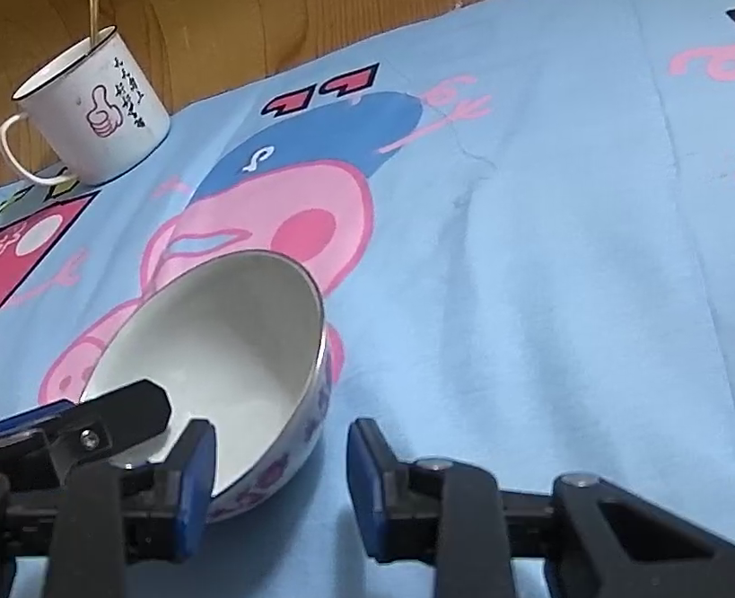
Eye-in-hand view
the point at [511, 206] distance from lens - 236mm.
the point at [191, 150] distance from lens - 404mm.
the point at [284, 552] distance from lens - 174mm.
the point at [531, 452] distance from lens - 166mm.
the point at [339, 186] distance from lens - 297mm.
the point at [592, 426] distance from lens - 163mm.
